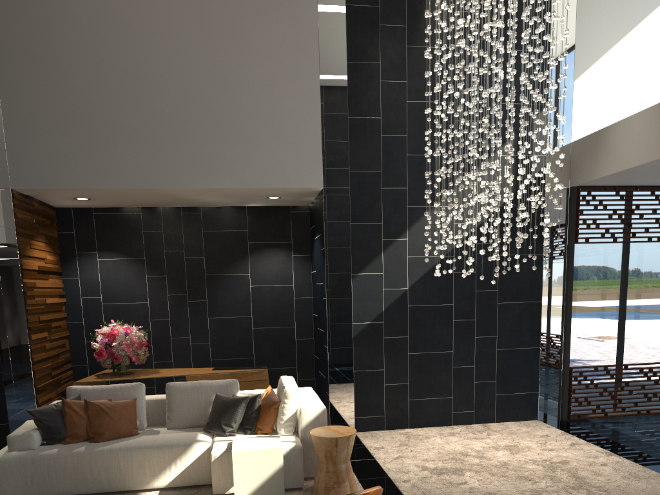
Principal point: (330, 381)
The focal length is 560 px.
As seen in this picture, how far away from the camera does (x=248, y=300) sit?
7453mm

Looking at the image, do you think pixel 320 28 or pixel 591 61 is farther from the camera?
pixel 591 61

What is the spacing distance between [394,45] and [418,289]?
8.60ft

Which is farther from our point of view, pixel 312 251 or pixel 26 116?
pixel 312 251

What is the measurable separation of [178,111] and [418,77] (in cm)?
261

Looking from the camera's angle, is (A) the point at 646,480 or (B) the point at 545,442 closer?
(A) the point at 646,480

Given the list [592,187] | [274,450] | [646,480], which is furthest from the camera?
[592,187]

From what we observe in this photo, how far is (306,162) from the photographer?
6047 mm

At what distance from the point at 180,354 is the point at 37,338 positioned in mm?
1791

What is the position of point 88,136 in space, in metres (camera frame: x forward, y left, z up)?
(5.68, 2.47, 2.50)

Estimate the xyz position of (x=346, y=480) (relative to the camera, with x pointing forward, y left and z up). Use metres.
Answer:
(4.62, -0.14, -0.83)

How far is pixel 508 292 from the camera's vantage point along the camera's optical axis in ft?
21.8

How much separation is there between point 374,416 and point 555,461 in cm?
211

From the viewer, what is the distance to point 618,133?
5.66m

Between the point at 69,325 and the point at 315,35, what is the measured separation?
453cm

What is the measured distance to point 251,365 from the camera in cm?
760

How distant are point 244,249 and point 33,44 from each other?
3028 millimetres

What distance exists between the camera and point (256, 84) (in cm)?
585

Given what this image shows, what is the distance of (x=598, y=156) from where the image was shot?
19.6 feet

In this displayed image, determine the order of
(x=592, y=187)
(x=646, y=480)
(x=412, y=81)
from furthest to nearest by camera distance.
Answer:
1. (x=592, y=187)
2. (x=412, y=81)
3. (x=646, y=480)

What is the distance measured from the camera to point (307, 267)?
24.6 feet

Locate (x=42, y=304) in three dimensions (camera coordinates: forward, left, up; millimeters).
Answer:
(6329, 3277, 871)

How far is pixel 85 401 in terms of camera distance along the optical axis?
4.95 m
